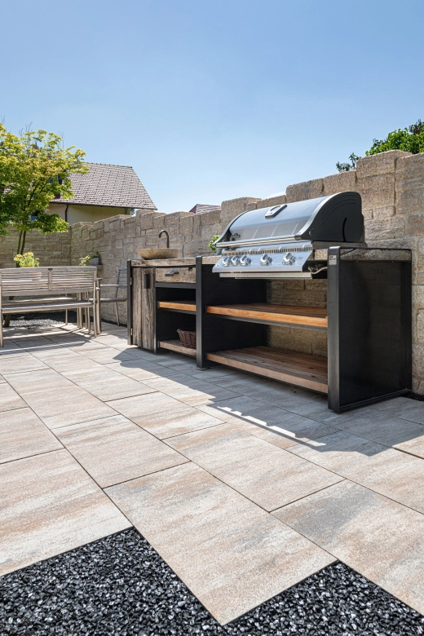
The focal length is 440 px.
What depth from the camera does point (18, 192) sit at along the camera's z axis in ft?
25.6

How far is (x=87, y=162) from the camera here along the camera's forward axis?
67.4 ft

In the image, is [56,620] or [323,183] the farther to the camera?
[323,183]

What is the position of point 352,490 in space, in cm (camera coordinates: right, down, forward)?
(59, 72, 183)

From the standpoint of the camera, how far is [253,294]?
4504 mm

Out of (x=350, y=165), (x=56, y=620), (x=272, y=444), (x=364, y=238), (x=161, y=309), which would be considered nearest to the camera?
(x=56, y=620)

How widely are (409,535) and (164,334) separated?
3.80 m

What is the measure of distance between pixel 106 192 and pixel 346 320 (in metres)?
18.0

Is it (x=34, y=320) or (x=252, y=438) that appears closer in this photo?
(x=252, y=438)

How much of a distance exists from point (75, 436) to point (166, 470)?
74 cm

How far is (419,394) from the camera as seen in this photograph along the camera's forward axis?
3.18m

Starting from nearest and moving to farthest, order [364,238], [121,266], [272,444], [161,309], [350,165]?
[272,444], [364,238], [161,309], [121,266], [350,165]

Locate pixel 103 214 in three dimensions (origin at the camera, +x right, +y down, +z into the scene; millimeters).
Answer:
(-4659, -4448, 18938)

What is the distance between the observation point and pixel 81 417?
9.41 feet

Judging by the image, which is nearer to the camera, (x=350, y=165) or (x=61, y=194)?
(x=61, y=194)

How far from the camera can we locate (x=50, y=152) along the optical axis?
8.40 m

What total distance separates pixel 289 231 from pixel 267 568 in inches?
96.1

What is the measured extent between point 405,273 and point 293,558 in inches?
92.8

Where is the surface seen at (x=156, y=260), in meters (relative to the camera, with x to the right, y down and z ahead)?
(-0.62, -0.64, 4.88)

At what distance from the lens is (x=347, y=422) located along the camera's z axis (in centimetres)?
266

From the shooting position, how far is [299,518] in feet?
5.32

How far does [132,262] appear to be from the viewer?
532 centimetres

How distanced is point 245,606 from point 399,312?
8.00 feet
